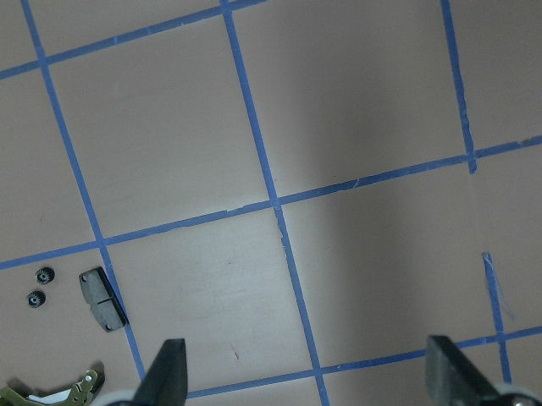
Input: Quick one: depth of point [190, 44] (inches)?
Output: ~18.6 in
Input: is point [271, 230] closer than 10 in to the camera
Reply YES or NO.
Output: NO
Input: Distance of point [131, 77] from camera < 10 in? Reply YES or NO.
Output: NO
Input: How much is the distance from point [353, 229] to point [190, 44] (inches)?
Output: ~11.9 in
